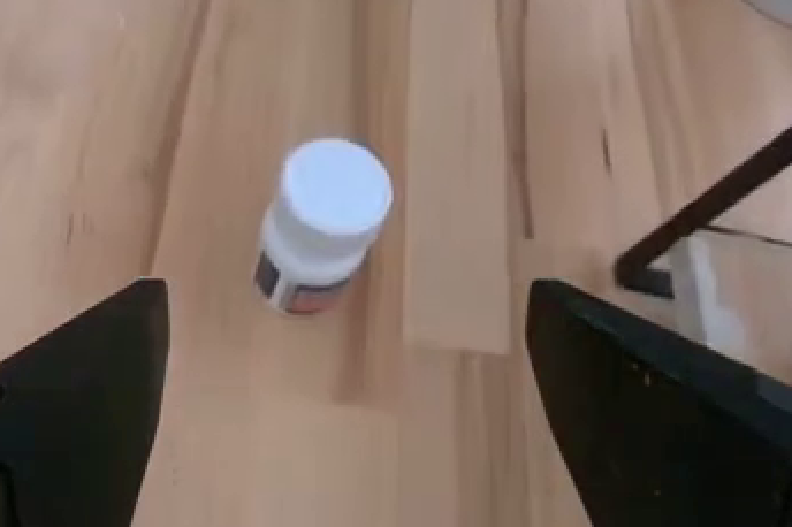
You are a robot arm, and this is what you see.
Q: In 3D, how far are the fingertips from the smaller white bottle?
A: 4.2 inches away.
